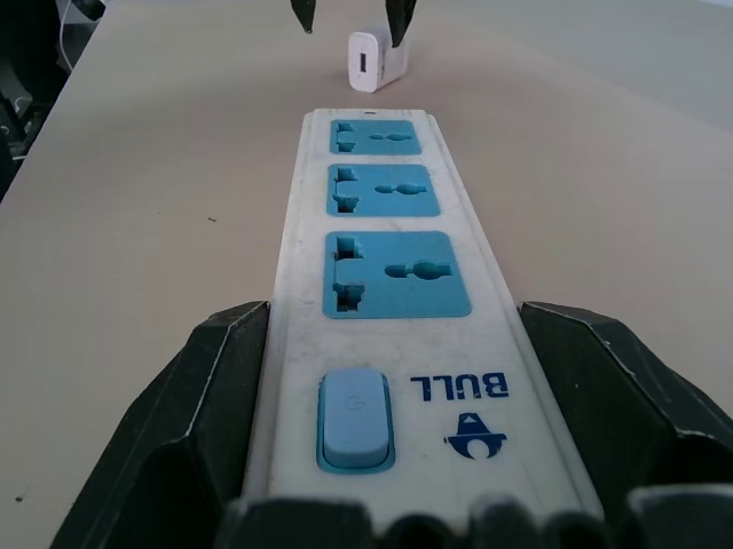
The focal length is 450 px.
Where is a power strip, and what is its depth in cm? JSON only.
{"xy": [391, 296], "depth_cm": 9.9}
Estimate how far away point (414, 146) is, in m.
0.155
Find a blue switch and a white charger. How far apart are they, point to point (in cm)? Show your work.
Blue switch: pixel (355, 422), depth ≈ 7.3 cm
White charger: pixel (378, 63), depth ≈ 26.2 cm
Offset across the image ≈ 14.7 cm
Depth offset = 26.2 - 7.3 = 18.9 cm
Straight-line distance = √(offset across the image² + depth offset²) = √(14.7² + 18.9²) = 23.9 cm
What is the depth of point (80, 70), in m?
0.313
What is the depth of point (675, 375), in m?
0.065
